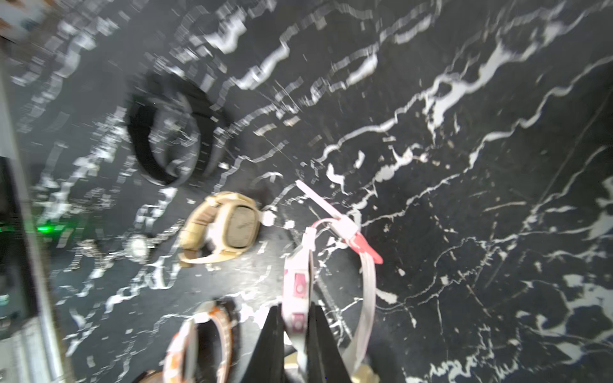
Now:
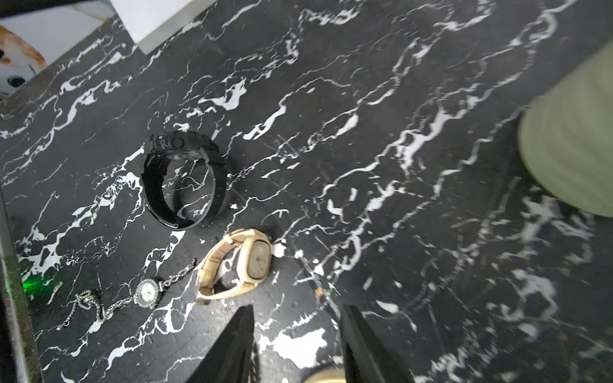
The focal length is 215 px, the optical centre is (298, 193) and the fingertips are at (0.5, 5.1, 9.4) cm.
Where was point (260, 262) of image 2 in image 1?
[243, 230]
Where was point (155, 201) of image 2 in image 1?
[142, 155]
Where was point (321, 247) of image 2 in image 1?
[316, 219]
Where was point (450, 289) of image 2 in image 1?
[469, 286]
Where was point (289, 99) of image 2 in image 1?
[296, 37]
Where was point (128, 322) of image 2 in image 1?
[123, 273]
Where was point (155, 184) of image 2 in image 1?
[141, 136]
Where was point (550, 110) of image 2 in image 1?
out of view
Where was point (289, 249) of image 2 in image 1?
[279, 218]
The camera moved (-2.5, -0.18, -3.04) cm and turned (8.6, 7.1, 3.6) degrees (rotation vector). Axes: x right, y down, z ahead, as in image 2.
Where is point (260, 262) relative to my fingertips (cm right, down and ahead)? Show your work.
In image 1: (243, 230)
Lens distortion: small
With the camera's turn undone = (243, 230) rotated by (-8.6, -7.1, -3.6) degrees = (214, 271)
Parallax in x = 214 − 260 = -46 px
Pixels from centre = 214 − 298 = -84 px
Depth = (focal length × move right − pixels from centre × move ahead) ÷ parallax = (215 × (-2.5) − (-84) × (-3.04)) ÷ (-46) = (-537.5 − 255.36) ÷ (-46) = -792.86 ÷ (-46) = 17.2 cm
Right of the camera ≈ -3.0 cm
Down from the camera ≈ 5.2 cm
From the fingertips = (right, down, depth) − fingertips = (-3.0, 5.2, 17.2) − (0.5, 5.1, 9.4) = (-3.5, 0.1, 7.8) cm
Would the fingertips close on that exact spot? no
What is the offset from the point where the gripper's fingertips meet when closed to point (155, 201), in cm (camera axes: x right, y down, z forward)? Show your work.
In image 1: (142, 155)
Lens distortion: small
With the camera's turn undone = (142, 155) rotated by (-8.6, -7.1, -3.6) degrees = (98, 197)
Parallax in x = 98 − 155 = -57 px
Pixels from centre = 98 − 298 = -200 px
Depth = (focal length × move right − pixels from centre × move ahead) ÷ parallax = (215 × (-2.5) − (-200) × (-3.04)) ÷ (-57) = (-537.5 − 608) ÷ (-57) = -1145.5 ÷ (-57) = 20.1 cm
Right of the camera = (x − centre x) × depth ÷ focal length = (155 − 298) × 20.1 ÷ 215 = -13.4 cm
Down from the camera = (y − centre y) × depth ÷ focal length = (201 − 193) × 20.1 ÷ 215 = 0.7 cm
From the fingertips = (right, down, depth) − fingertips = (-13.4, 0.7, 20.1) − (0.5, 5.1, 9.4) = (-13.9, -4.4, 10.7) cm
Would the fingertips close on that exact spot? no
